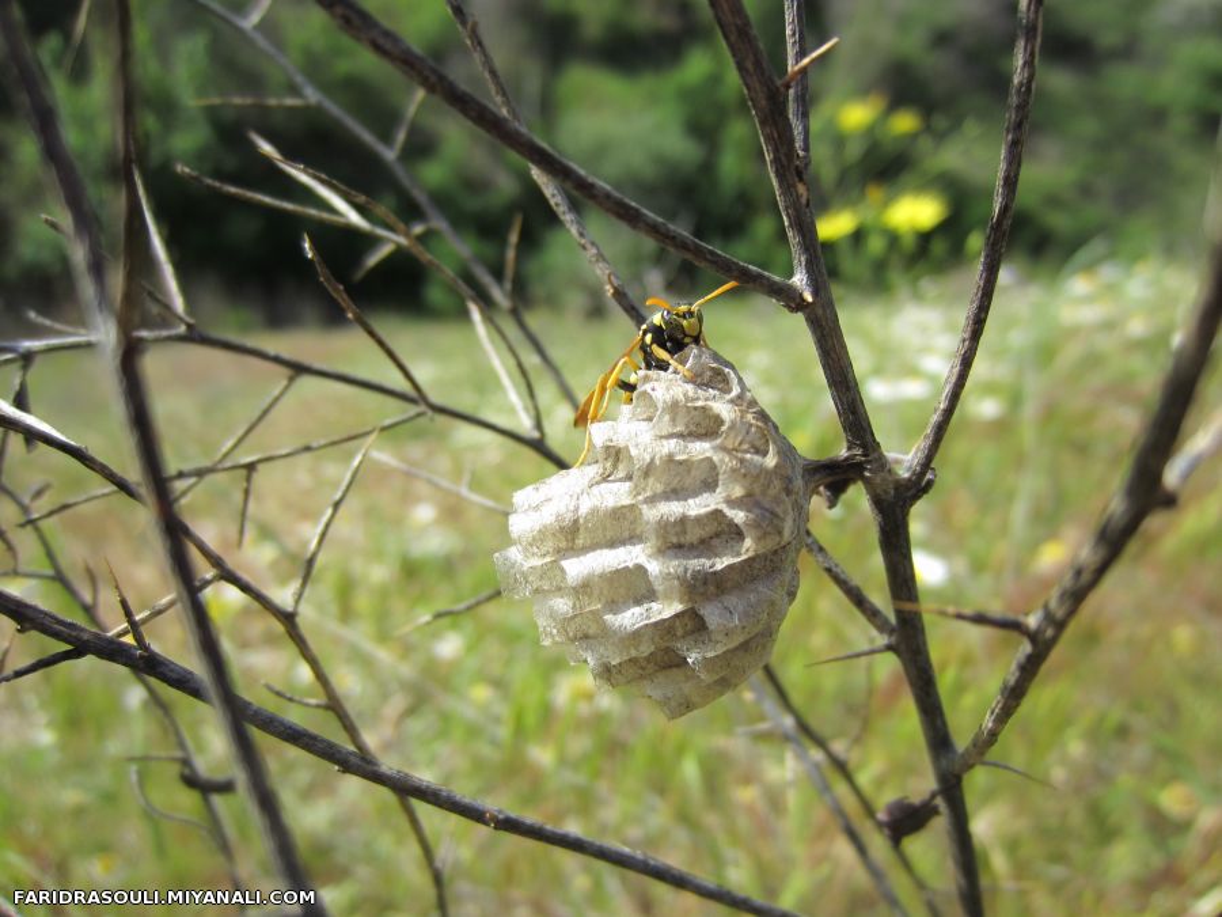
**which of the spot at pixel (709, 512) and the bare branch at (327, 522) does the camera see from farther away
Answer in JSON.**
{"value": "bare branch at (327, 522)"}

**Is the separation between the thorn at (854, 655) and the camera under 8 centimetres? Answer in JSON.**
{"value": false}

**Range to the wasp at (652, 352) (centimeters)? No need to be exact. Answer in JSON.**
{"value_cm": 13}

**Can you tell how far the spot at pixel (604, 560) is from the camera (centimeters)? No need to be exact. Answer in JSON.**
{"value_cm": 11}

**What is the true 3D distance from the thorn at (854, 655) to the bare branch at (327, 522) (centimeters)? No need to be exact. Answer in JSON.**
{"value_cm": 6}

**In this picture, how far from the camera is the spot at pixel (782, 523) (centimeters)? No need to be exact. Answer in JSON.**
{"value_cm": 11}

